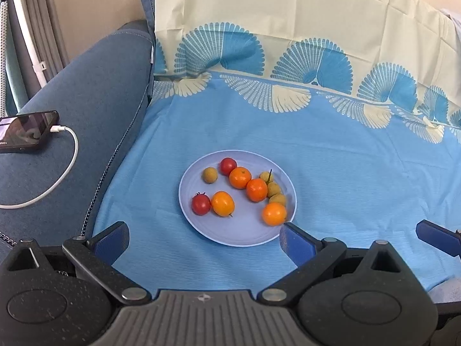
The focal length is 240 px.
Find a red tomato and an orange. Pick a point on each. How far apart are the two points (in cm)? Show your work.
Red tomato: pixel (200, 203), depth ~ 36.2 cm
Orange: pixel (240, 176), depth ~ 39.5 cm
Difference in the image plane ~ 7.7 cm
Depth difference = 39.5 - 36.2 = 3.3 cm
Straight-line distance = sqrt(difference in the image plane**2 + depth difference**2) = sqrt(7.7**2 + 3.3**2) = 8.4 cm
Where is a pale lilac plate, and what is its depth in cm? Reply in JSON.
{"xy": [243, 229], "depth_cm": 35.5}
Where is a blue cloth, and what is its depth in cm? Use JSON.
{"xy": [364, 183], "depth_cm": 42.0}
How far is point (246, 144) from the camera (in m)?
0.49
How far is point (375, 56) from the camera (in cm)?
55.0
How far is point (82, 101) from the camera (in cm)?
35.2
